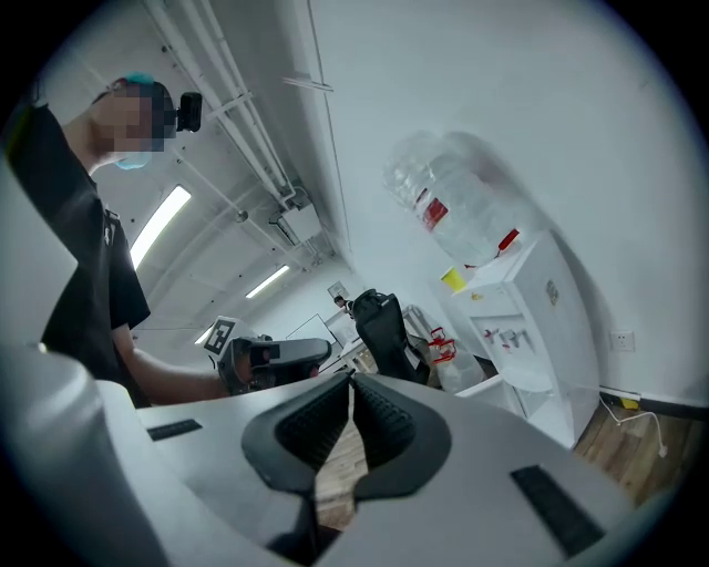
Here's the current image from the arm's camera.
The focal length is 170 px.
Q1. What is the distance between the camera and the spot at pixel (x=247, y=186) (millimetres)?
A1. Around 2073 millimeters.

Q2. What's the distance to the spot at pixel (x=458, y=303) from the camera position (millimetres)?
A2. Looks like 563 millimeters.

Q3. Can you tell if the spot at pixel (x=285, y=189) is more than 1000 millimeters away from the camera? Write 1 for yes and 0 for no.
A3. 1

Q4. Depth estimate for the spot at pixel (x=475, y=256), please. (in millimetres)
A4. It's 463 millimeters away.

